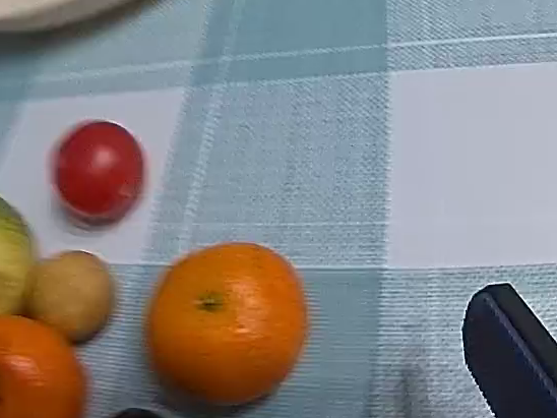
- Find the true width of the orange at (226, 323). Use a full sentence.
- The estimated width of the orange at (226, 323) is 3.8cm.
- How far back from the lens is the orange at (226, 323)? Use a full sentence.
- In this image, the depth of the orange at (226, 323) is roughly 13.4cm.
